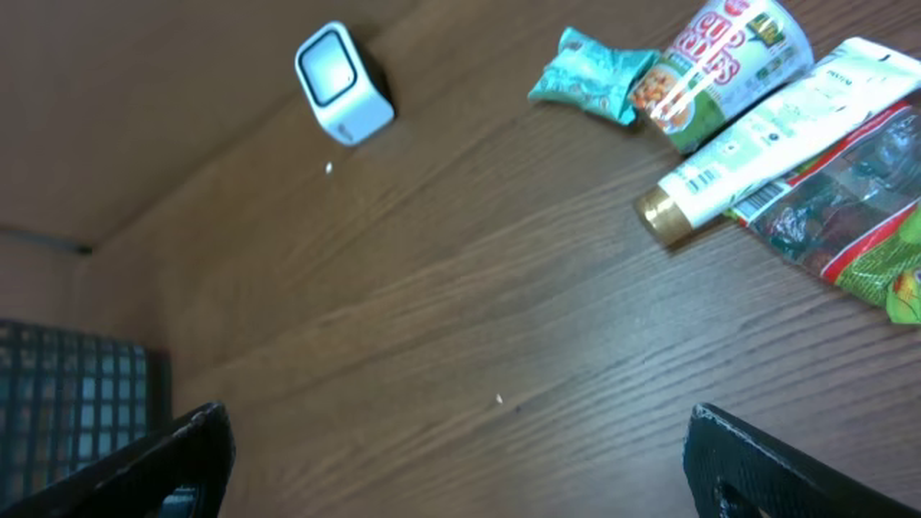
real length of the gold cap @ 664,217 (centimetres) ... 4.6
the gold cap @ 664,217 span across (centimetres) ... 2.8
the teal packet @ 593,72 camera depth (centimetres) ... 44.4
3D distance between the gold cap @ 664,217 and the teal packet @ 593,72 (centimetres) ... 16.1
